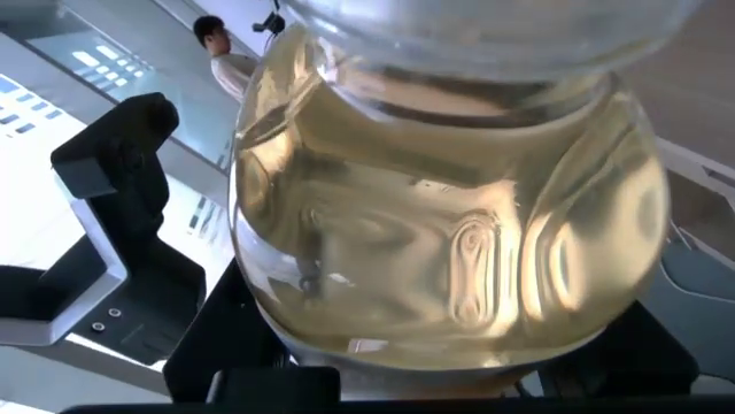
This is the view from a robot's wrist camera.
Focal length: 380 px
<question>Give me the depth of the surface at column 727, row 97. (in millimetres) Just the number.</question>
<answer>583</answer>
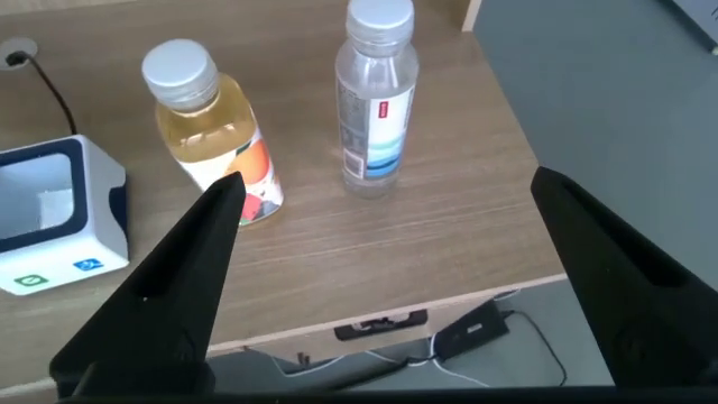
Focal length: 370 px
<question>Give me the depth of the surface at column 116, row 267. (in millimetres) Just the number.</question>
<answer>335</answer>
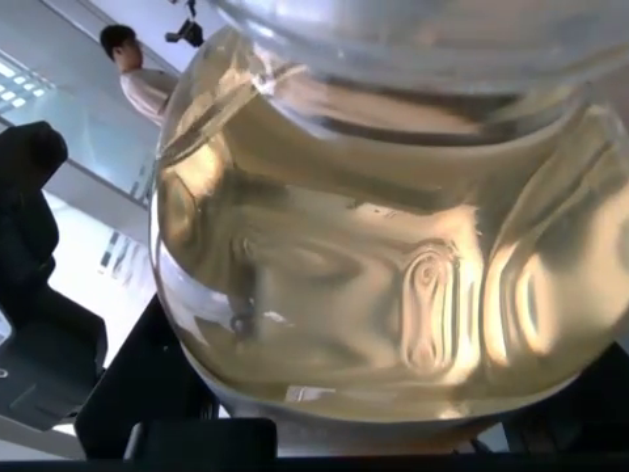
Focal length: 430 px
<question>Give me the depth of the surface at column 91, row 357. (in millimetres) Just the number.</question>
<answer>246</answer>
